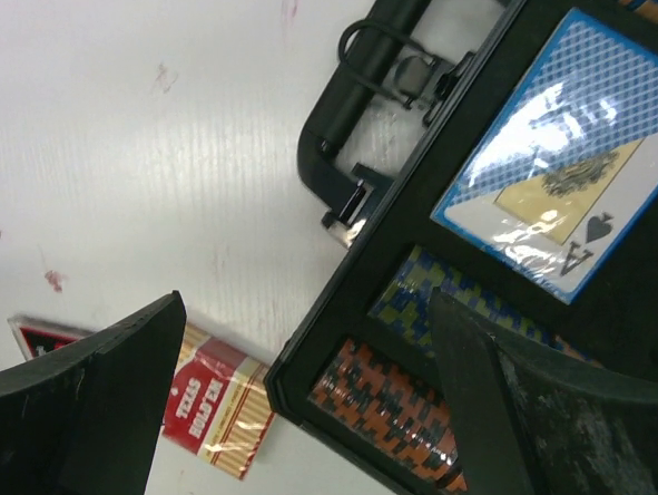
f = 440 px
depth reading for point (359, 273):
19.2 centimetres.
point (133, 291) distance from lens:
27.2 centimetres.
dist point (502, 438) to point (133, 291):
24.3 centimetres.
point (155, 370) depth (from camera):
12.2 centimetres.
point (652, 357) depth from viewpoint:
17.7 centimetres.
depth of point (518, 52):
16.8 centimetres.
